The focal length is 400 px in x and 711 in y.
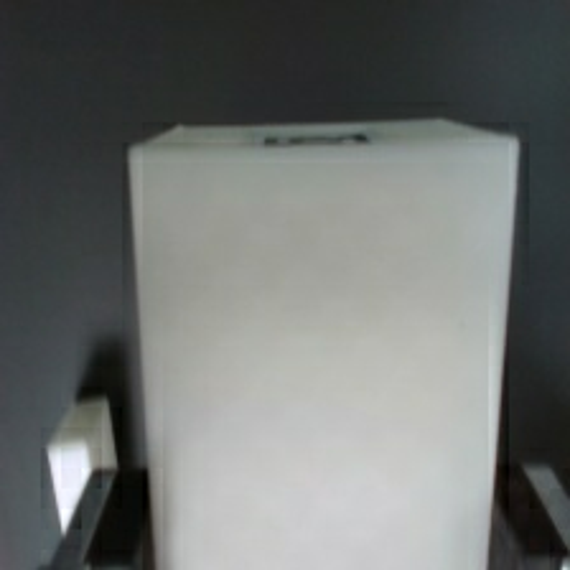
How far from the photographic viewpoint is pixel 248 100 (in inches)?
8.60

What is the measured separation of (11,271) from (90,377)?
5.4 cm

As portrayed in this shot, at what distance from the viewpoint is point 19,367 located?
0.785ft

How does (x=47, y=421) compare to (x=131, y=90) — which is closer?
(x=131, y=90)

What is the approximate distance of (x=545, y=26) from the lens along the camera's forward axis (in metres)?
0.218

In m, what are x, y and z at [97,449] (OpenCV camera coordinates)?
(-0.111, 0.055, 0.234)

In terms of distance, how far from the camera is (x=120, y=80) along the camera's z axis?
0.701 ft

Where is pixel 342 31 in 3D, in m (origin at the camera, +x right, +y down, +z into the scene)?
(0.028, -0.074, 0.214)

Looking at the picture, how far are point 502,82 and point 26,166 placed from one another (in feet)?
0.859

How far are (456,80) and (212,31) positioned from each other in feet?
0.436

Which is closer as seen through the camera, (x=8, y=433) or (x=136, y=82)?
(x=136, y=82)

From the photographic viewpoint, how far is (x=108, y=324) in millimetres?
238

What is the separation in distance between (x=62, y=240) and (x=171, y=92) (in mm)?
79

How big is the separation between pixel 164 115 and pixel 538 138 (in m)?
0.210

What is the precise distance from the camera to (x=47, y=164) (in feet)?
0.720

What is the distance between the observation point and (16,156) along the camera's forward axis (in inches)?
8.59

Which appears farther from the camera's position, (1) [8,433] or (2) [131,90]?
(1) [8,433]

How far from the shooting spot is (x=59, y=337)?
23.7cm

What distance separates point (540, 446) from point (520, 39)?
14.9 centimetres

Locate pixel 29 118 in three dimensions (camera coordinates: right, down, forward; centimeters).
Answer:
(-13.9, -4.9, 21.5)

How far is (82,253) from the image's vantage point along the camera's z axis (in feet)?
0.752
